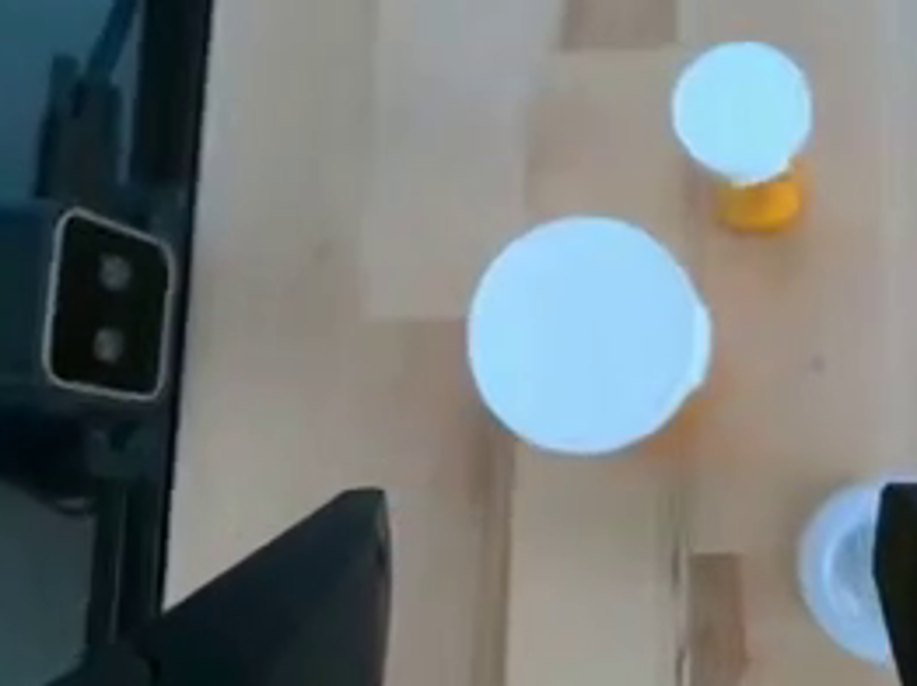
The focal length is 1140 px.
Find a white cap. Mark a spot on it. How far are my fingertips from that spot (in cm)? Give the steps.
Where the fingertips would meet: pixel (650, 531), depth ≈ 10.9 cm
White cap: pixel (586, 316), depth ≈ 20.8 cm
Forward = object depth − fingertip depth = 20.8 − 10.9 = 9.9 cm
Right of the fingertips ≈ -0.2 cm
Down from the fingertips ≈ -2.2 cm
Distance = √(forward² + right² + down²) = √(9.9² + (-0.2)² + (-2.2)²) = 10.1 cm
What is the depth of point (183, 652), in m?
0.071
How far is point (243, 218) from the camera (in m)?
0.304
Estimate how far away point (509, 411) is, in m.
0.207
